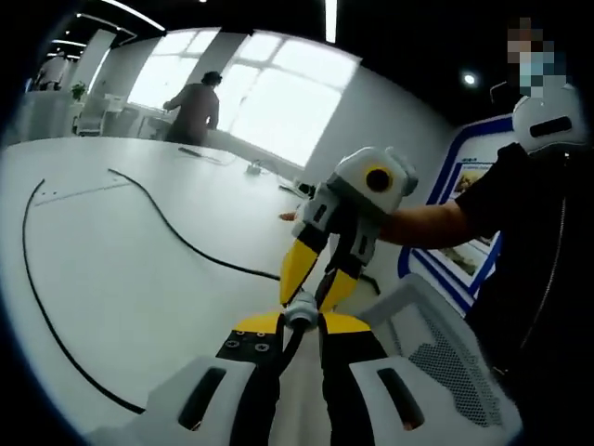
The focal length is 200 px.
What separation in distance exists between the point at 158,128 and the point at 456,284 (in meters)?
3.952

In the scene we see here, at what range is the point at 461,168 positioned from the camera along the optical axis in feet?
5.176

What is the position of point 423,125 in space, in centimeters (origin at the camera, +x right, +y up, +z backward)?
(159.6, 128.3, -193.9)

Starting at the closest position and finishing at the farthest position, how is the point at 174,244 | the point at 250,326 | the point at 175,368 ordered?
the point at 250,326 → the point at 175,368 → the point at 174,244

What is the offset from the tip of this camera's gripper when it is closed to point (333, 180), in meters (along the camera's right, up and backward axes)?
(0.032, 0.106, -0.087)

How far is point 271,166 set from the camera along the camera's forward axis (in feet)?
7.788

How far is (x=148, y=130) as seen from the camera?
2122 mm

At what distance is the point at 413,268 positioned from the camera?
72.04 inches

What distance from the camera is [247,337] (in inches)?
3.03

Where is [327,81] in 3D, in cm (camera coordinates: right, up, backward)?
(34.3, 183.3, -200.6)

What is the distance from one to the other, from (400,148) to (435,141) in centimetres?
56.2

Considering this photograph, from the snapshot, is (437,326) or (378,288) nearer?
(437,326)

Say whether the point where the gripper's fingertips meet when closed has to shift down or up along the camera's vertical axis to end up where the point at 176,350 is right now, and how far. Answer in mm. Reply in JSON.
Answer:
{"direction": "down", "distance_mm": 72}

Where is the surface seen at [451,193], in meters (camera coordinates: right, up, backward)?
(1.645, 0.341, -1.657)

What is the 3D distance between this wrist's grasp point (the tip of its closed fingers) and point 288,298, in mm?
22

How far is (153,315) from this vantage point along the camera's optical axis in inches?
6.35

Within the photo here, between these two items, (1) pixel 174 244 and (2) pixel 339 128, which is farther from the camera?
(2) pixel 339 128

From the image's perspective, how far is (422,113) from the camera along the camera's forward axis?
1901 millimetres

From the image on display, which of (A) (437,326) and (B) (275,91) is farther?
(B) (275,91)

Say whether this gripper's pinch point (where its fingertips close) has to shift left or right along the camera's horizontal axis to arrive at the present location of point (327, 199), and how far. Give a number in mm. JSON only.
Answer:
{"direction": "right", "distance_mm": 24}

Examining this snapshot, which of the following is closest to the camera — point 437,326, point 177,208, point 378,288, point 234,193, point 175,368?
point 175,368

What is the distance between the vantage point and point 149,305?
0.556 feet

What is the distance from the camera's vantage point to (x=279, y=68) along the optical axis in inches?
79.42

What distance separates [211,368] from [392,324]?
281 mm

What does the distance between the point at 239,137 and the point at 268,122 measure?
43.1 cm

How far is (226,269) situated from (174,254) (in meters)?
0.095

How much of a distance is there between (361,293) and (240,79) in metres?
3.270
